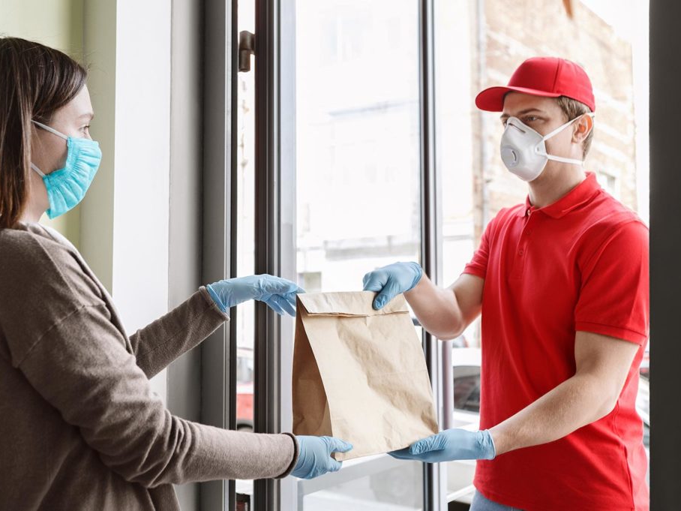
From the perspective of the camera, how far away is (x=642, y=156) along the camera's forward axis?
1.15 m

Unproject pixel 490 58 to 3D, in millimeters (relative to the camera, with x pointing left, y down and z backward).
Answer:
(-725, -952, -3053)

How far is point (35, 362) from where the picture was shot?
2.89 ft

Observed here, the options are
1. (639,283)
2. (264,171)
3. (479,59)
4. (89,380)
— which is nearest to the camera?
(89,380)

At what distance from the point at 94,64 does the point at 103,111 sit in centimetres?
14

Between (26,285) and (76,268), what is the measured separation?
0.08 m

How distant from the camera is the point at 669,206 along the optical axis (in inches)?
34.1

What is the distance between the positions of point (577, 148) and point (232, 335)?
3.31 ft

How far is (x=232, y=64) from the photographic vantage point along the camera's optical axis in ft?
5.83

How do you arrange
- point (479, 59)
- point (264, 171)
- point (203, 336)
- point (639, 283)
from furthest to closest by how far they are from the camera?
point (479, 59), point (264, 171), point (203, 336), point (639, 283)

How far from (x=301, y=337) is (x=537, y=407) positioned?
1.53 ft

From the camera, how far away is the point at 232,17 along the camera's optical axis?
70.1 inches

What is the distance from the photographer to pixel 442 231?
1.75 metres

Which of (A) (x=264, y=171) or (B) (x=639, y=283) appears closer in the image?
(B) (x=639, y=283)

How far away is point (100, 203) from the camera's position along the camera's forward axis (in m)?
1.65

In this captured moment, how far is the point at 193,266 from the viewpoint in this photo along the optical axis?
5.89 ft

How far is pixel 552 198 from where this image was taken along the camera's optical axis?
142 cm

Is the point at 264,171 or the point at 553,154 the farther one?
the point at 264,171

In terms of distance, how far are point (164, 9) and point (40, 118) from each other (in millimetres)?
828

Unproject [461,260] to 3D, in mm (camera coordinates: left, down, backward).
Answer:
(-466, 20, -2433)

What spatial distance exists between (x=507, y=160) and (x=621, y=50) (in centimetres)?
140

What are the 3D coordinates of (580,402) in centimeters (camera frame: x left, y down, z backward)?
(-44, 27, -115)

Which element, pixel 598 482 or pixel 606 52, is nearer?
pixel 598 482
